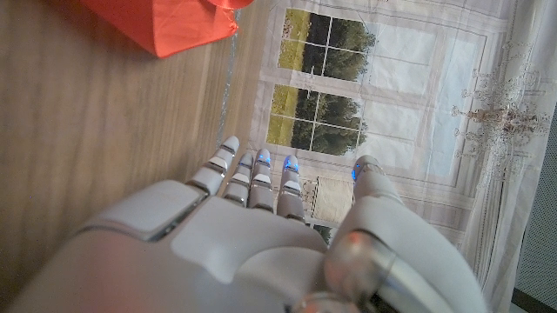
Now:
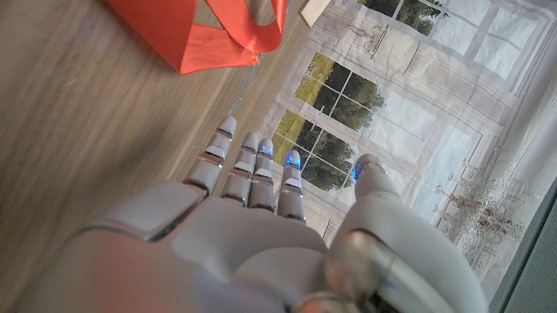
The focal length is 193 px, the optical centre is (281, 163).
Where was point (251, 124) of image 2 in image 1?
[245, 114]
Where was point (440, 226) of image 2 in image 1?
[466, 148]
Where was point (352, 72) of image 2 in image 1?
[332, 18]
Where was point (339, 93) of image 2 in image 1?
[325, 46]
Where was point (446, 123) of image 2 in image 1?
[446, 38]
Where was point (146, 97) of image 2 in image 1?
[119, 111]
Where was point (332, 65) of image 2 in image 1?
[308, 18]
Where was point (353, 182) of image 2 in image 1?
[367, 136]
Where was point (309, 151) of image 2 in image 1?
[312, 121]
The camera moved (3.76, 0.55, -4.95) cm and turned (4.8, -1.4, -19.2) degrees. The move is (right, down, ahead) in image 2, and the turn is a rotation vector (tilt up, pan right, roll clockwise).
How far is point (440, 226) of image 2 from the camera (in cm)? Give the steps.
In image 1: (466, 148)
Lens distortion: small
Corrected for the turn = (466, 148) rotated by (-4.8, 1.4, 19.2) degrees = (469, 228)
Parallax in x = 469 - 440 = 29 px
Pixels from centre = 469 - 281 = 188 px
Depth = (focal length · move right - pixels from centre · move ahead) / parallax = (193 · 3.76 - 188 · (-4.95)) / 29 = (725.68 - (-930.6)) / 29 = 1656.28 / 29 = 57.1 cm
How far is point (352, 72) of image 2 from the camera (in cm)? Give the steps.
In image 1: (332, 18)
Lens distortion: small, but non-square pixels can throw off triangulation
Depth by eye ≈ 59.8 cm
